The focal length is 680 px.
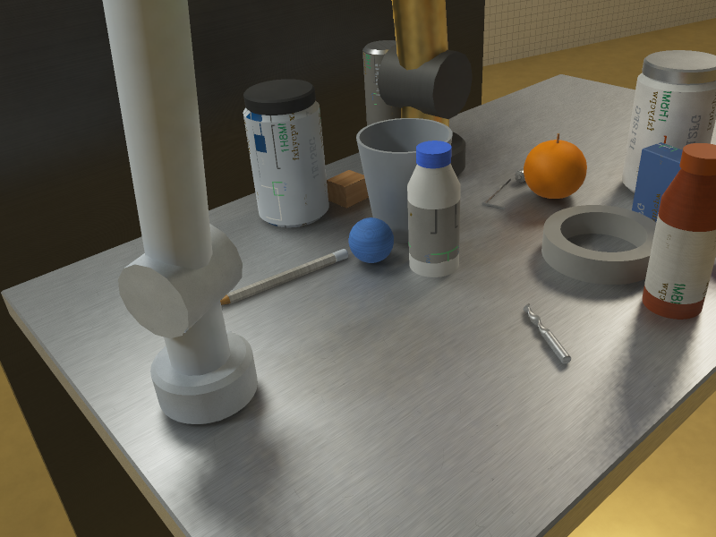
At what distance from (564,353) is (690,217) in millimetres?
136

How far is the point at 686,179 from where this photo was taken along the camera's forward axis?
0.501 m

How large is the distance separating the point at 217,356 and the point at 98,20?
0.505 metres

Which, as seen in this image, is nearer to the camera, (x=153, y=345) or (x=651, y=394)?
(x=651, y=394)

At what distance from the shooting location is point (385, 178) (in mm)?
635

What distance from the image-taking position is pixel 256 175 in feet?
2.299

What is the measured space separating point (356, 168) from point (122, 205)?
31.1 centimetres

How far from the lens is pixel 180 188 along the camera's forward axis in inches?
15.60

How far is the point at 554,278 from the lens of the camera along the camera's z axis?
0.609m

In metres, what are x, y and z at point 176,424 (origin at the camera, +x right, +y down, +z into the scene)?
(-0.128, 0.111, 0.483)

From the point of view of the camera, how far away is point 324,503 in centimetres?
41.7

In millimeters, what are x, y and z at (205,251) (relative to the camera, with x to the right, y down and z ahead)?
(-97, -11, 432)

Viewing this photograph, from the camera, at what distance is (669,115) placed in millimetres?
670

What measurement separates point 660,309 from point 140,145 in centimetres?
41.7

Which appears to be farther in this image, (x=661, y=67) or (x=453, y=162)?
(x=453, y=162)

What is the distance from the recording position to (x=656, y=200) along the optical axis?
2.184ft

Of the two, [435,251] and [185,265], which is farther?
[435,251]
